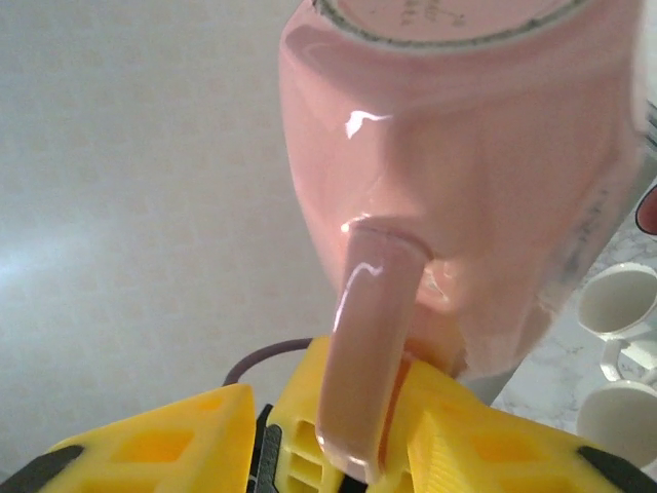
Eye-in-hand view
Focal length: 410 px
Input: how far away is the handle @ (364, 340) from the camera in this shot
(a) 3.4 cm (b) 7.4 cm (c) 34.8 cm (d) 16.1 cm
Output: (b) 7.4 cm
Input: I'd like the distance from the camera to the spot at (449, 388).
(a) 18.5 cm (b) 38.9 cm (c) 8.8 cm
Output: (c) 8.8 cm
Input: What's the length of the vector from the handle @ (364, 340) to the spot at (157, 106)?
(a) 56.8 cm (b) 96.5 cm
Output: (a) 56.8 cm
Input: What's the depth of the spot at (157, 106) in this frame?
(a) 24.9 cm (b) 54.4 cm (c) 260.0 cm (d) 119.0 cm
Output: (b) 54.4 cm
